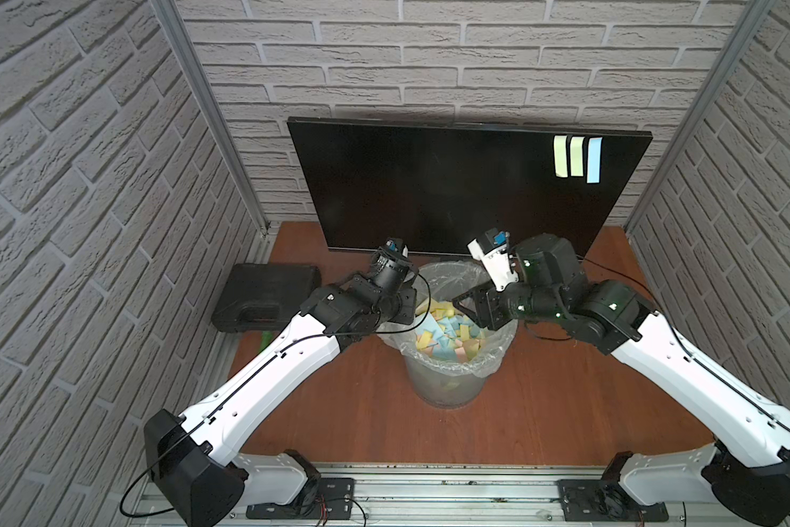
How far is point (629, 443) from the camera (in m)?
0.830
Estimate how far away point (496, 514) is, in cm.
74.5
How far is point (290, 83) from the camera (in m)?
0.914
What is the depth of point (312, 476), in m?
0.651
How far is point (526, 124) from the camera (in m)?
0.994
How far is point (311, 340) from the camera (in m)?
0.476
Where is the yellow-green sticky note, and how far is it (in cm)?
(576, 144), 65.2 cm
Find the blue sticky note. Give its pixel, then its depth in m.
(594, 143), 0.647 m
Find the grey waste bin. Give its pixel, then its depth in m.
(447, 388), 0.771 m
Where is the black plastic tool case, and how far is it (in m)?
(250, 301), 0.960 m
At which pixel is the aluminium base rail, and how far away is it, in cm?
(575, 507), 74.7 cm
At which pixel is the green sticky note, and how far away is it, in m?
(559, 142), 0.650 m
